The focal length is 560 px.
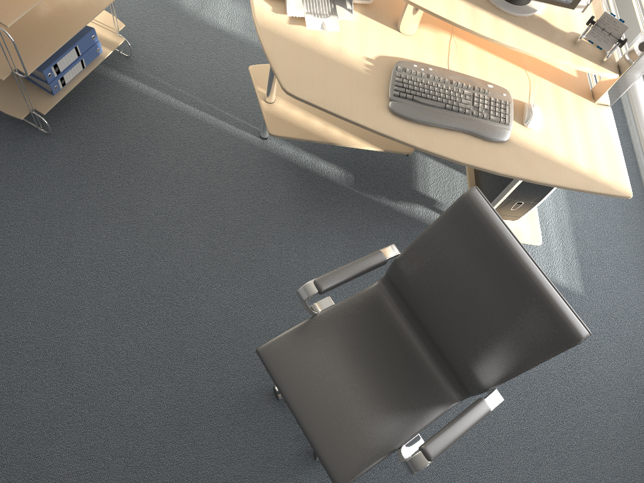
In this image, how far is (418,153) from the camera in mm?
2859

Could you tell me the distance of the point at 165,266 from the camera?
2.36 meters

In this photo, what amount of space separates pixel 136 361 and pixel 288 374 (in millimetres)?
768

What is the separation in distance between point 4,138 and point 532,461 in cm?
266

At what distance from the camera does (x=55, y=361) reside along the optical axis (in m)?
2.12

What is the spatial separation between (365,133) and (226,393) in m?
1.26

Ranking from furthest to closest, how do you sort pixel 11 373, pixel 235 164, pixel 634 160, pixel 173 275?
pixel 634 160
pixel 235 164
pixel 173 275
pixel 11 373

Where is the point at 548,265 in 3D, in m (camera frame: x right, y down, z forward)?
(1.10, 0.12, 2.72)

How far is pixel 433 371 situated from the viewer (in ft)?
6.09

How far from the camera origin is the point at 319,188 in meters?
2.66

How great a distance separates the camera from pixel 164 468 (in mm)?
2034

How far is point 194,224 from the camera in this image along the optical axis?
2.46 meters

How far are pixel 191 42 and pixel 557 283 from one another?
7.21 ft

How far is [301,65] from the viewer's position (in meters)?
2.00

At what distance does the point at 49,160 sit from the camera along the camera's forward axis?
2.46 m

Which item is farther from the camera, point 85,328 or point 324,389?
point 85,328

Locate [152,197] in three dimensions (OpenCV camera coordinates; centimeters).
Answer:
(-75, -20, 248)

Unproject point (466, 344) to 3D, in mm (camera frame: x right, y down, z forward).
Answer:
(425, 303, 1644)

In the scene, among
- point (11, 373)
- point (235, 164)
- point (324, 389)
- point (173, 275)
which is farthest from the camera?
point (235, 164)

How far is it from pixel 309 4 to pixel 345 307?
116cm

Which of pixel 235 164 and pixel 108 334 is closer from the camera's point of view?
pixel 108 334

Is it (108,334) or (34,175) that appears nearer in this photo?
(108,334)

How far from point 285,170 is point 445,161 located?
84 cm
